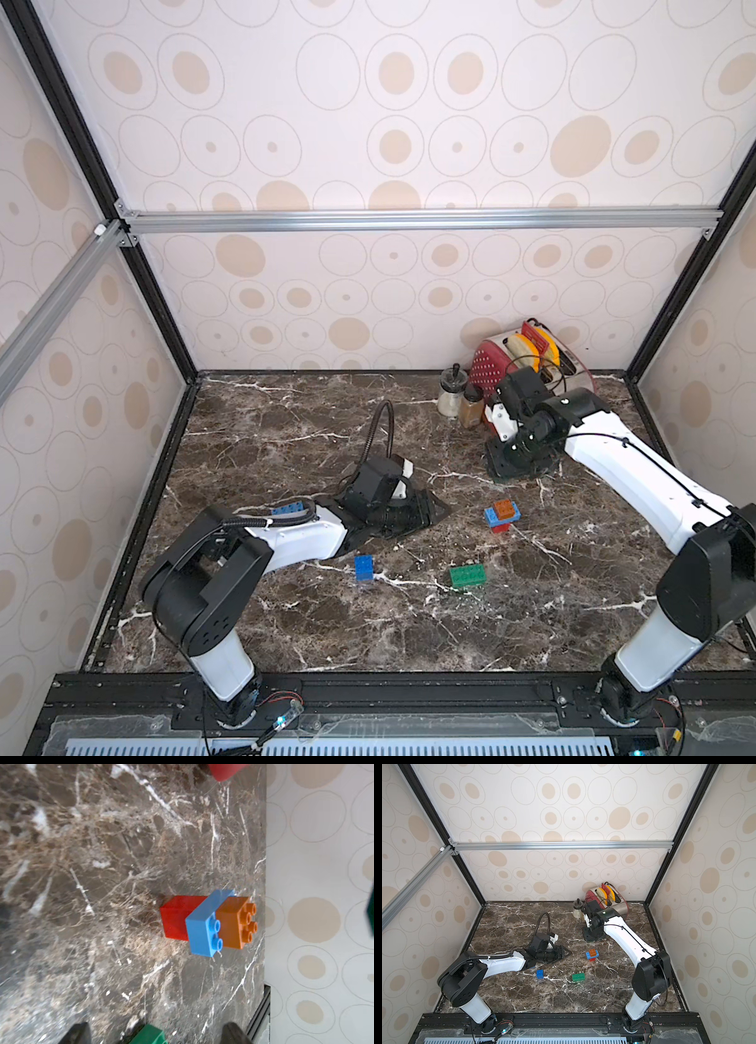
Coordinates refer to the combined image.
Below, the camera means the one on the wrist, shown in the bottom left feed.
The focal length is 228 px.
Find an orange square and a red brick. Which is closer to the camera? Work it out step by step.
Orange square: at (236, 922), depth ≈ 18.0 cm
Red brick: at (178, 918), depth ≈ 21.4 cm
Depths: 18.0 < 21.4
Answer: orange square
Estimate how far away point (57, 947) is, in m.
0.14
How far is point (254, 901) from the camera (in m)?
0.48
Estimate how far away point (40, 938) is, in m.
0.14
